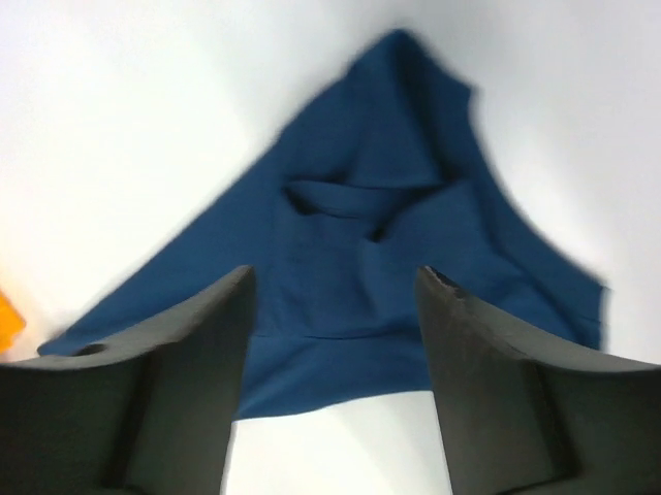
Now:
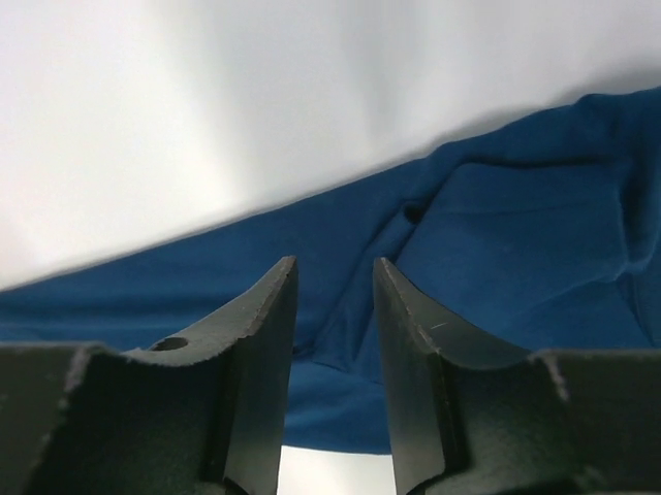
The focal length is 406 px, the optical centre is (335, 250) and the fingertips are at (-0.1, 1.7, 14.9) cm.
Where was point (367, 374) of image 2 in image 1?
[305, 331]
